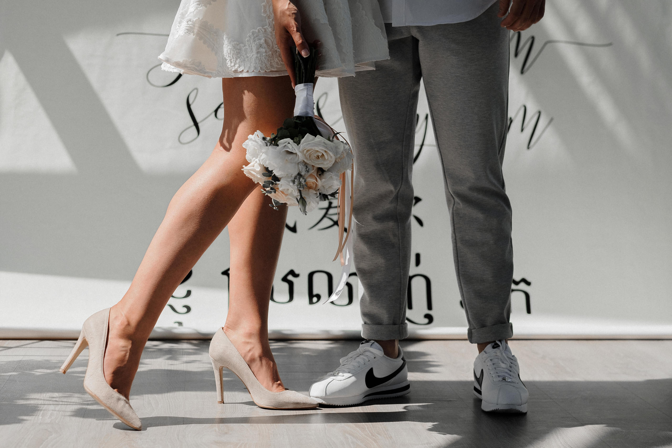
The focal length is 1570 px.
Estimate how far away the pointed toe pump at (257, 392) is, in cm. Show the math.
Edges: (217, 330), (316, 407)
Real size ~ 28.0 cm
Size in pixels = sqrt((316 - 217)**2 + (407 - 330)**2) = 125 px
Distance = focal length * real size / size in pixels = 1570 * 28.0 / 125 = 351.7 cm
